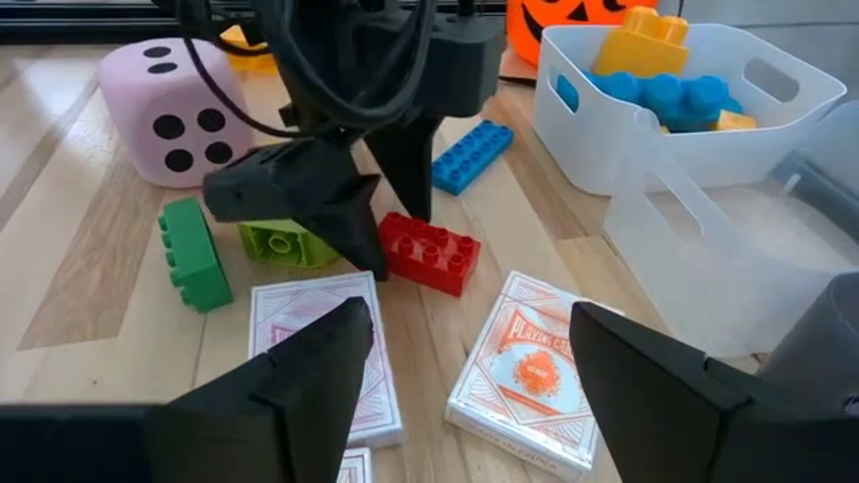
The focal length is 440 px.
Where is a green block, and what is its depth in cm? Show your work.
Position in the image: (197, 279)
Edges: (168, 264), (214, 248)
Size in the image = sqrt((214 - 168)^2 + (264 - 248)^2) = 49 px
Actual size ≈ 2.6 cm
Distance from the camera = focal length * actual size / size in the image = 440 * 2.6 / 49 = 23.3 cm
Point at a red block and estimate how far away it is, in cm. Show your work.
Position in the image: (431, 254)
Edges: (414, 281), (434, 227)
Size in the image = sqrt((434 - 414)^2 + (281 - 227)^2) = 58 px
Actual size ≈ 3.5 cm
Distance from the camera = focal length * actual size / size in the image = 440 * 3.5 / 58 = 26.6 cm
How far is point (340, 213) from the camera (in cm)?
21.5
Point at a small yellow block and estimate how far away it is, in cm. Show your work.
Position in the image: (642, 51)
Edges: (606, 39), (682, 44)
Size in the image = sqrt((682 - 606)^2 + (44 - 39)^2) = 76 px
Actual size ≈ 6.2 cm
Distance from the camera = focal length * actual size / size in the image = 440 * 6.2 / 76 = 35.9 cm
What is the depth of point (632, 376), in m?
0.079
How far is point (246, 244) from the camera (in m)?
0.268
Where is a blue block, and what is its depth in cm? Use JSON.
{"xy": [461, 165], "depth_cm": 33.5}
